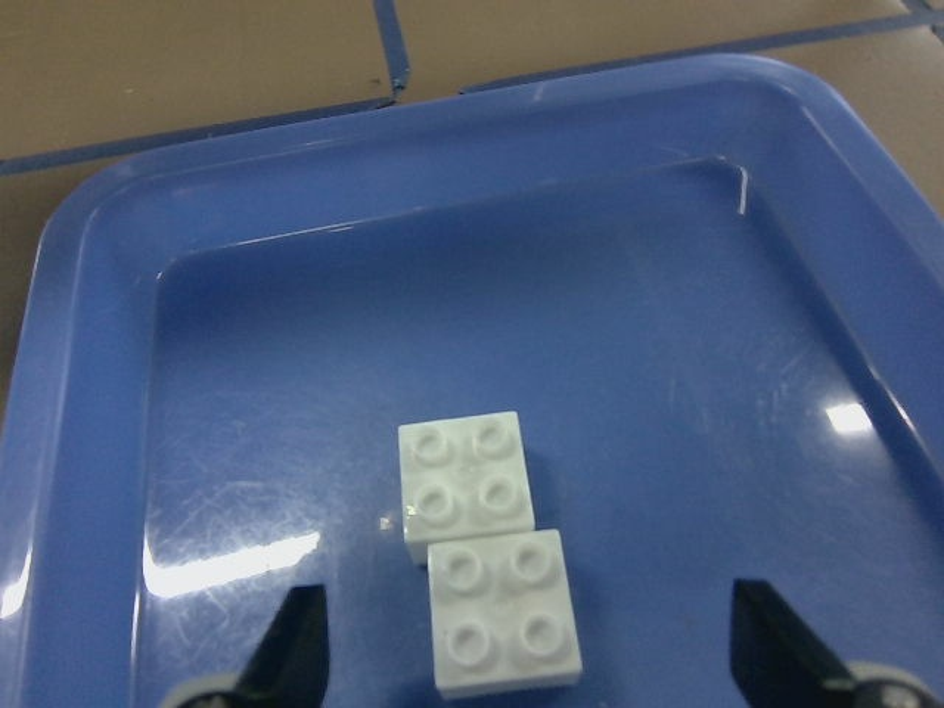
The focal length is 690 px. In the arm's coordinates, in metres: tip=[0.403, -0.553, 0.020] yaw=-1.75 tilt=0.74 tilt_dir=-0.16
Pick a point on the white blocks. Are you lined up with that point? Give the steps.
White blocks: pixel (486, 553)
Spot straight below the gripper: (525, 601)
Offset right in the image ≈ -0.009 m
Offset up in the image ≈ 0.011 m
Image right, in the arm's axes = (cos(yaw), sin(yaw)) = (cos(-1.75), sin(-1.75)) = (-0.178, -0.984)
Image up, in the arm's axes = (-sin(yaw), cos(yaw)) = (0.984, -0.178)
Move = offset right × image right + offset up × image up = -0.009 × (-0.178, -0.984) + 0.011 × (0.984, -0.178) = (0.012, 0.007) m
Target = tip + move = (0.403, -0.553) + (0.012, 0.007) = (0.415, -0.546) m
Length of the move = √(0.012² + 0.007²) = 0.014 m
Lined up (within 0.02 m)? 0.014 < 0.02, so yes
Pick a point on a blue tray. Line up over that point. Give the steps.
Blue tray: pixel (87, 297)
Spot straight below the gripper: (525, 601)
Offset right in the image ≈ -0.130 m
Offset up in the image ≈ 0.093 m
Image right, in the arm's axes = (cos(yaw), sin(yaw)) = (cos(-1.75), sin(-1.75)) = (-0.178, -0.984)
Image up, in the arm's axes = (-sin(yaw), cos(yaw)) = (0.984, -0.178)
Move = offset right × image right + offset up × image up = -0.130 × (-0.178, -0.984) + 0.093 × (0.984, -0.178) = (0.115, 0.111) m
Target = tip + move = (0.403, -0.553) + (0.115, 0.111) = (0.518, -0.442) m
Length of the move = √(0.115² + 0.111²) = 0.160 m
Already lined up (within 0.02 m)? 0.160 ≥ 0.02, so no
